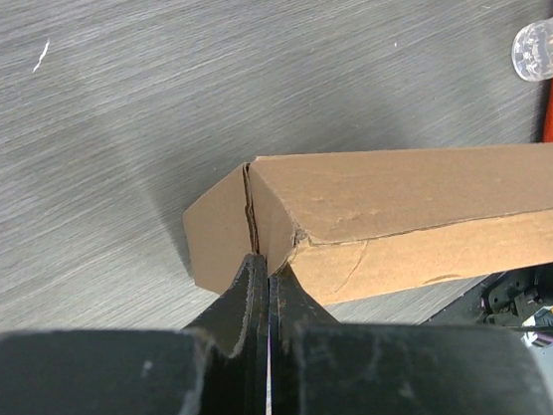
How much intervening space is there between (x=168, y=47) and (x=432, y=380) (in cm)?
32.4

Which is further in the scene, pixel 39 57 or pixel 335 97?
pixel 335 97

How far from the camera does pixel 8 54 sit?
268 millimetres

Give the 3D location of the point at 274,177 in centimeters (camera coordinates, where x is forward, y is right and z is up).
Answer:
(15.4, -0.1, 1.2)

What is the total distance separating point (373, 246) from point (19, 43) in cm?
27.8

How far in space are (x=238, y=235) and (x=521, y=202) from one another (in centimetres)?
13.3

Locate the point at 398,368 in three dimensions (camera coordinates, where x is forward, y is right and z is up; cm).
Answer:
(3.1, 1.0, -1.3)

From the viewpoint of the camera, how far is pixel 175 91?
312 millimetres

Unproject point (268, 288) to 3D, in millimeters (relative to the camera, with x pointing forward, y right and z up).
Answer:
(112, -2, -23)

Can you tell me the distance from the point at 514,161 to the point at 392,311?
9.64 inches

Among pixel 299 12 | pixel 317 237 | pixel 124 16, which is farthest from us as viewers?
pixel 299 12

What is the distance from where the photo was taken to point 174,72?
311 mm

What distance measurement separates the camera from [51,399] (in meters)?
0.030

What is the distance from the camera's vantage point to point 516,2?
0.443m

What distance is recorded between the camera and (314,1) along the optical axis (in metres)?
0.350

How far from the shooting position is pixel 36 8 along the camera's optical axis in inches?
10.72

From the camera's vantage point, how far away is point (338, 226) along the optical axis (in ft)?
0.454

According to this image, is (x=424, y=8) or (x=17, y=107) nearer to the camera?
(x=17, y=107)

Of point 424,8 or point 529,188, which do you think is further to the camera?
point 424,8

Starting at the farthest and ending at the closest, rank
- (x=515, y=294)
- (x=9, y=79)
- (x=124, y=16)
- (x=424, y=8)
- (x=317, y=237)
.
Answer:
(x=515, y=294), (x=424, y=8), (x=124, y=16), (x=9, y=79), (x=317, y=237)

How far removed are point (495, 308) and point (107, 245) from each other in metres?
0.441

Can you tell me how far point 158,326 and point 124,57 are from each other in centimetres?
21.6

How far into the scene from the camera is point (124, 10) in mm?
293
